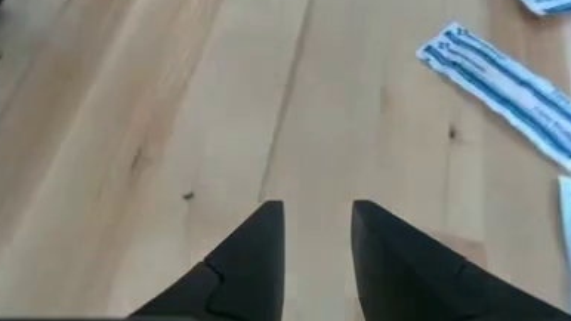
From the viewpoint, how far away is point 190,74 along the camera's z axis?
0.227m

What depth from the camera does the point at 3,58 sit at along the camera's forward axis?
0.746ft

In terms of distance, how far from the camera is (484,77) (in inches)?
9.17

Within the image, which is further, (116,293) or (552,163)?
(552,163)

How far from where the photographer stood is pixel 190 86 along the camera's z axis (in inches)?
8.80

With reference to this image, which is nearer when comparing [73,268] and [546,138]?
[73,268]

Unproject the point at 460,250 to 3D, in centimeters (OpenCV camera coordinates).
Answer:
(6.8, 3.5, 18.9)

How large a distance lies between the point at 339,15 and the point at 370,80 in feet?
0.149

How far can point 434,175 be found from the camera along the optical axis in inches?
8.10

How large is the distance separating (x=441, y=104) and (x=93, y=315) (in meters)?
0.172

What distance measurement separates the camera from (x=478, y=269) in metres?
0.074

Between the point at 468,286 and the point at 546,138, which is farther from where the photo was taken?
the point at 546,138

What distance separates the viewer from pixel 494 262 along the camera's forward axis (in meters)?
0.188

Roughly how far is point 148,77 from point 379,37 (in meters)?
0.117

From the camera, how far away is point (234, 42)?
239mm

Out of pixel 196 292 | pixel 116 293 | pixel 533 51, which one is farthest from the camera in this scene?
pixel 533 51

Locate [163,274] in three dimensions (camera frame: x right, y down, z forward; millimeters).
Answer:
(-46, 42, 179)

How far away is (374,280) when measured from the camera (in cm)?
8.8

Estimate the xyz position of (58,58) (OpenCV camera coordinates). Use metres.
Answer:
(-0.110, -0.050, 0.228)

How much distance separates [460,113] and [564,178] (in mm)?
51

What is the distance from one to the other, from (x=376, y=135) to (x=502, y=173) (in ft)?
0.183

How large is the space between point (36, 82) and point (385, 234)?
197 millimetres

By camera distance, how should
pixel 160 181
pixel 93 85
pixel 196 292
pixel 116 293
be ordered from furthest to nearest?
pixel 93 85 > pixel 160 181 > pixel 116 293 > pixel 196 292
